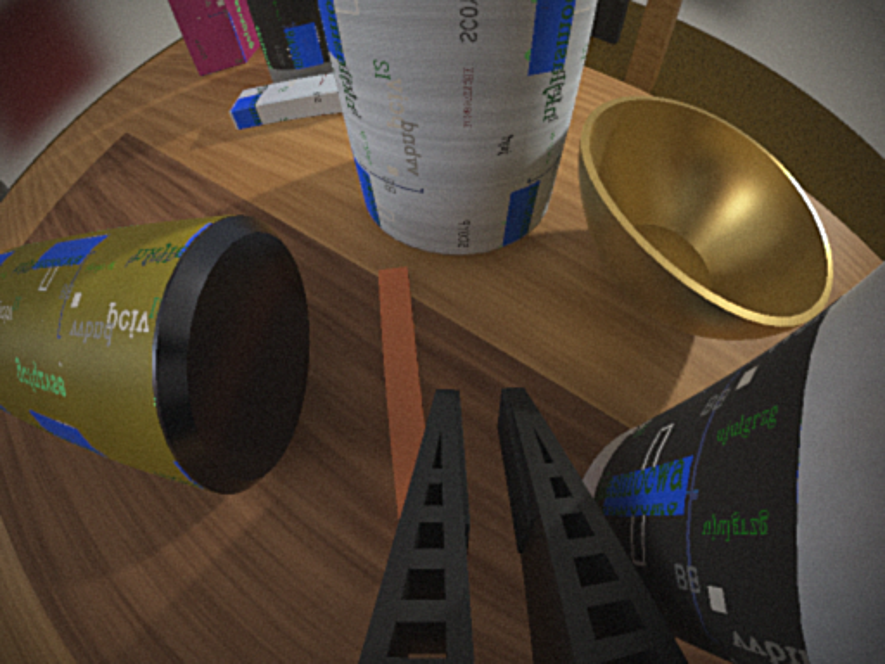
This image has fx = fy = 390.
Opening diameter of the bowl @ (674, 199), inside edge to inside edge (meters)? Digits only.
0.087

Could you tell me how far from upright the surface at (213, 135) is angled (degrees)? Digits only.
90

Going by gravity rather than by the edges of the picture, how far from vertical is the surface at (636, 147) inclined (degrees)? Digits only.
24

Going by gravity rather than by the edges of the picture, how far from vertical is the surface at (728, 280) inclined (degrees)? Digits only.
39

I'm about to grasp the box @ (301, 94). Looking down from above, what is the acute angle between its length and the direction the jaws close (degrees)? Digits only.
0

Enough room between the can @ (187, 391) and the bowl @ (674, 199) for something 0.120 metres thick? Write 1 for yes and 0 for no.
0

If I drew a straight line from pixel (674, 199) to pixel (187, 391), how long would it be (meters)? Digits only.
0.168

